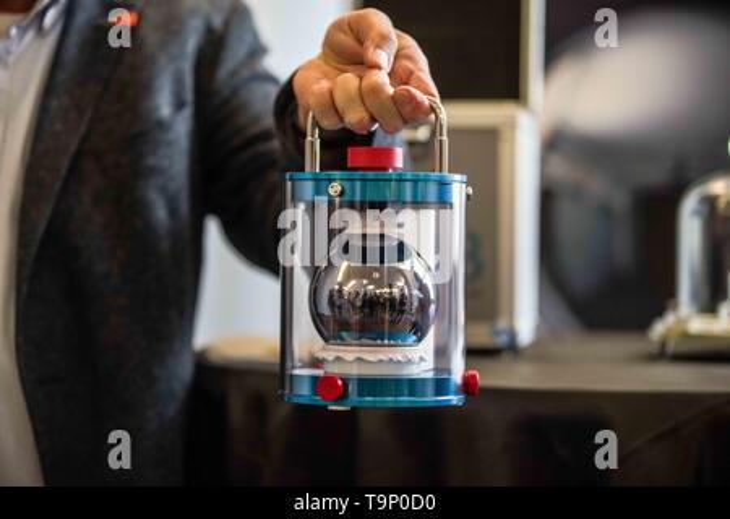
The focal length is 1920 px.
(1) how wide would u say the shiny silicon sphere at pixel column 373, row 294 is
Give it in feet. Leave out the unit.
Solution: 0.3
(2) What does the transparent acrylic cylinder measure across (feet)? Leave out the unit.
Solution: 0.4
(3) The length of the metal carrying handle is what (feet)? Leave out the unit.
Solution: 0.4
